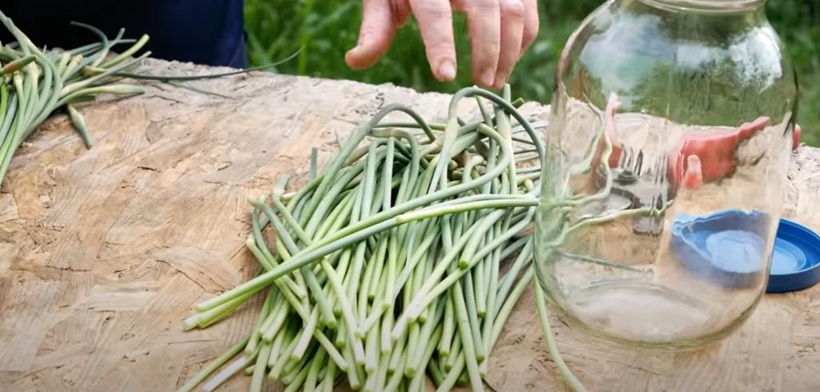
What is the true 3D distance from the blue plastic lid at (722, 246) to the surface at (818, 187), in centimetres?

20.7 centimetres

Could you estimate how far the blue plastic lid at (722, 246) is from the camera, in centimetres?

106.2 centimetres

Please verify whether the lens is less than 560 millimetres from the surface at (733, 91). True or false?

False

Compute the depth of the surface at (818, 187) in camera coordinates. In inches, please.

48.6 inches

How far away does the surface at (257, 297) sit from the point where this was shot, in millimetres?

1065 millimetres

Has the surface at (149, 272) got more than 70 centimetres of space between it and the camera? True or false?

True

